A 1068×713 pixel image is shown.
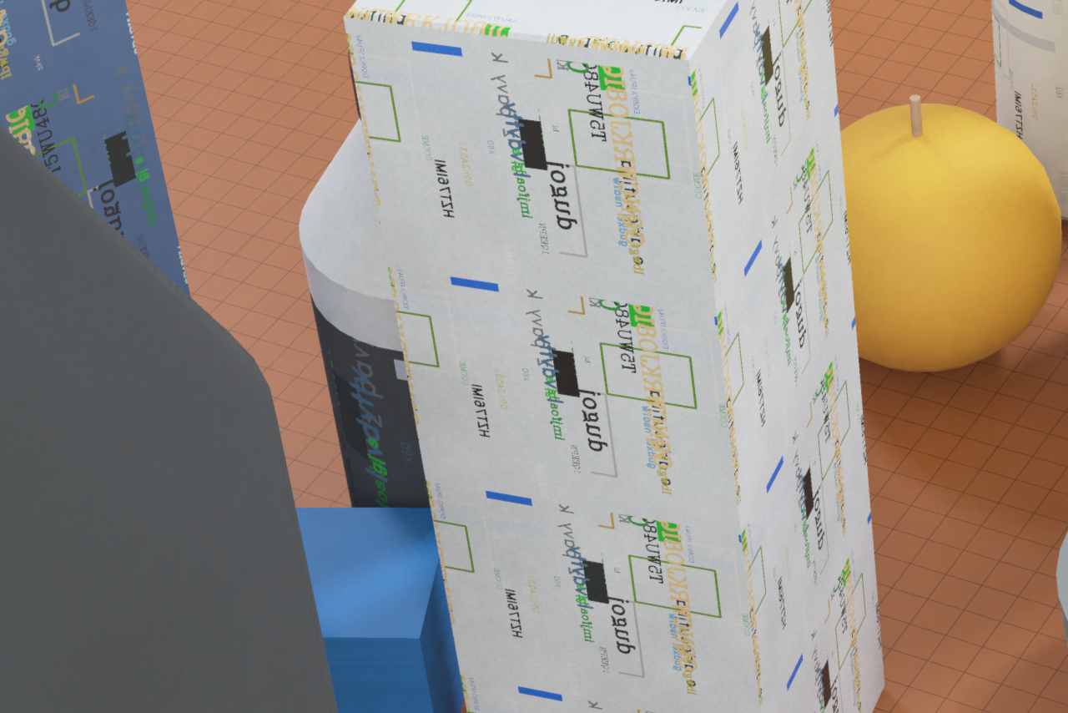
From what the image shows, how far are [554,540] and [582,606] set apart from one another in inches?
0.65

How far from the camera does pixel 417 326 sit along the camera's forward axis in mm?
671

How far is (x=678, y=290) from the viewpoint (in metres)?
0.641

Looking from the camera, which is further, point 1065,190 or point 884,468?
point 1065,190

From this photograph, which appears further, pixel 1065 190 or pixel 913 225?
pixel 1065 190

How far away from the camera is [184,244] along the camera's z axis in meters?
0.942

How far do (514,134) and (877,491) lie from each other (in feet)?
0.743

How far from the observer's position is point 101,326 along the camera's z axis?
475mm

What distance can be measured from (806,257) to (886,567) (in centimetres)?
14.6

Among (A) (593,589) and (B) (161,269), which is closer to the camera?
(A) (593,589)

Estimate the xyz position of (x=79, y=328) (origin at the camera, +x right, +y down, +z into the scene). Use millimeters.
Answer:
(-59, -4, 472)

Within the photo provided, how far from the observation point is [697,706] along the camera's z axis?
706 mm

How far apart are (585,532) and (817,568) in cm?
5.8

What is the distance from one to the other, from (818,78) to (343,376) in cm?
15.0

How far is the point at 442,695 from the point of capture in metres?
0.773

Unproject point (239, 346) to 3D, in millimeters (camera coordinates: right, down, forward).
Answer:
(-41, -1, 512)

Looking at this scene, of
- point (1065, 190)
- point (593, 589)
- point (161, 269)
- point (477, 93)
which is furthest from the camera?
point (1065, 190)

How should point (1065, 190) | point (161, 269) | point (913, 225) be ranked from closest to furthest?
1. point (161, 269)
2. point (913, 225)
3. point (1065, 190)

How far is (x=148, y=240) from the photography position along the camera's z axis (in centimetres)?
74.8

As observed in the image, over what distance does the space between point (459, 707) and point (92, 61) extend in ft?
0.550

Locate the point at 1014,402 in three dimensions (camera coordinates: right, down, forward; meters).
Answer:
(0.112, 0.011, 0.852)

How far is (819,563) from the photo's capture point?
28.46 inches

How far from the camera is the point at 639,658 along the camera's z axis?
70.4 cm
